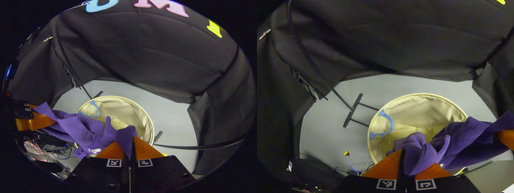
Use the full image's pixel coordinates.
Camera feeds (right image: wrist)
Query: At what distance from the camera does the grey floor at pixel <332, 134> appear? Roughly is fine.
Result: The grey floor at pixel <332, 134> sits about 30 inches away.
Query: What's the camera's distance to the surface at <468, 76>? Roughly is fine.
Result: Looks like 33 inches.
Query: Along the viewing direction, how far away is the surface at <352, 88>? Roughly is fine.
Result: Close to 38 inches.
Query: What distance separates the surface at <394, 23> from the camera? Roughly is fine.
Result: Close to 19 inches.
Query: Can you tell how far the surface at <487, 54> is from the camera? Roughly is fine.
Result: 23 inches from the camera.
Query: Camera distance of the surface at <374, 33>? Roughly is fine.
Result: 22 inches, roughly.
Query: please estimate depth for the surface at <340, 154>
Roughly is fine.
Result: Somewhere near 26 inches.
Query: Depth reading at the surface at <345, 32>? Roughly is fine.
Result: About 21 inches from the camera.
